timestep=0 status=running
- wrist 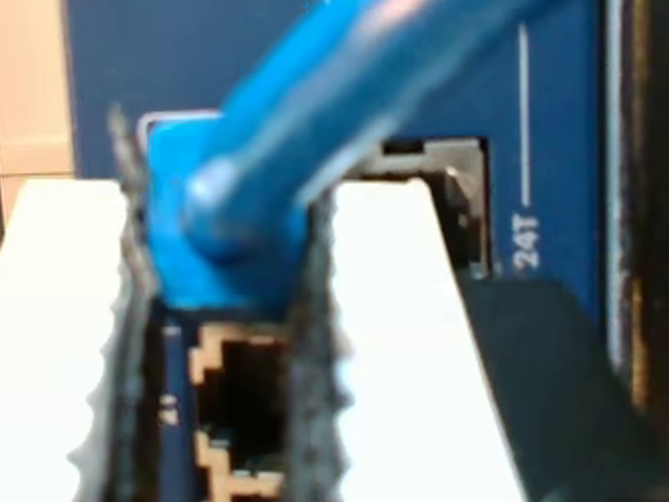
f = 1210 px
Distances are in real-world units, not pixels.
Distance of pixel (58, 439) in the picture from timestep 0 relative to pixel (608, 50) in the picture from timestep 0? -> approximately 5.5 cm
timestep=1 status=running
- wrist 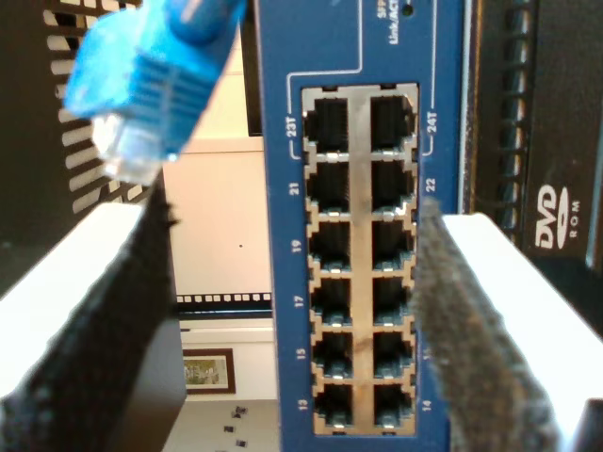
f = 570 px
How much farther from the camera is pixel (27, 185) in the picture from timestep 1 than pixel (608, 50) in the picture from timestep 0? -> 21.9 cm
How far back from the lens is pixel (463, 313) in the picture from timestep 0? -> approximately 8.7 cm
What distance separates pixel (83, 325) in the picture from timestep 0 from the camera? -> approximately 8.4 cm
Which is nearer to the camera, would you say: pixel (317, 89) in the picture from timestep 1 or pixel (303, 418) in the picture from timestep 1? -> pixel (317, 89) in the picture from timestep 1
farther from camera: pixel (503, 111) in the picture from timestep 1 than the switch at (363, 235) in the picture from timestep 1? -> no
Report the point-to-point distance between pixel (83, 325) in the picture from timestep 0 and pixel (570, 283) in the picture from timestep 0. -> approximately 4.4 cm
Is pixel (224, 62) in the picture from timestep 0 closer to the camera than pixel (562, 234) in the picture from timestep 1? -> yes
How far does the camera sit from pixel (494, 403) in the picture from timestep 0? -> approximately 7.8 cm
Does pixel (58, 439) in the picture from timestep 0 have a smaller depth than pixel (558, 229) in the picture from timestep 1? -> yes
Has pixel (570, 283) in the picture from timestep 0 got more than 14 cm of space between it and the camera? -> no
